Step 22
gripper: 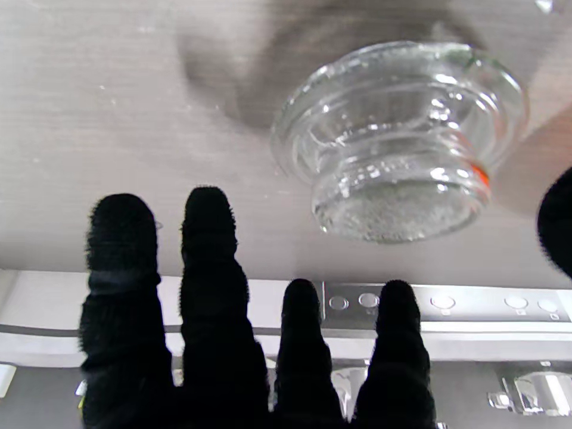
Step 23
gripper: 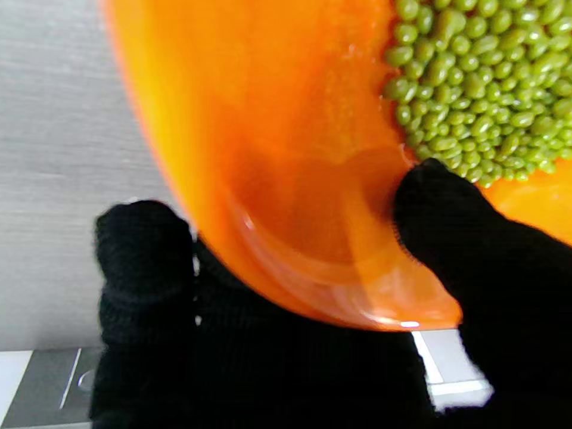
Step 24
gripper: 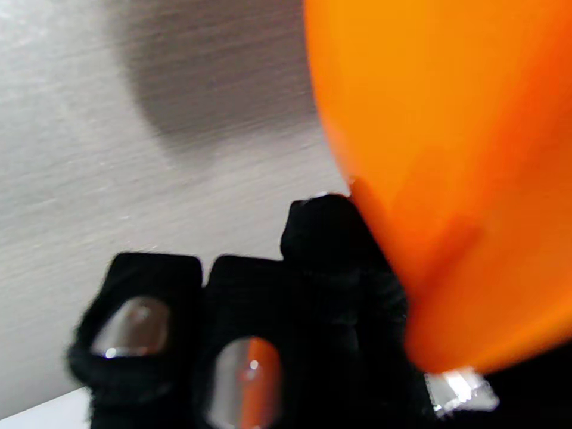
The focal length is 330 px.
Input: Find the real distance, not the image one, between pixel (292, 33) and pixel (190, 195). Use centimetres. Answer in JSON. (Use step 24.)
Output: {"estimate_cm": 8.6}
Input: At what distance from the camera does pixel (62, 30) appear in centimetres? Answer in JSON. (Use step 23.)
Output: {"estimate_cm": 7.6}
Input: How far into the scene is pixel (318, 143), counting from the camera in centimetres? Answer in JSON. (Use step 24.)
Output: {"estimate_cm": 16.5}
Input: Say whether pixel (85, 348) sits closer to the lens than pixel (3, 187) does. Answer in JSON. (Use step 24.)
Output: {"estimate": true}
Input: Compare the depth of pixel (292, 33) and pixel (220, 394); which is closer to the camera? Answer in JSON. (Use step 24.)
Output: {"estimate": "pixel (220, 394)"}
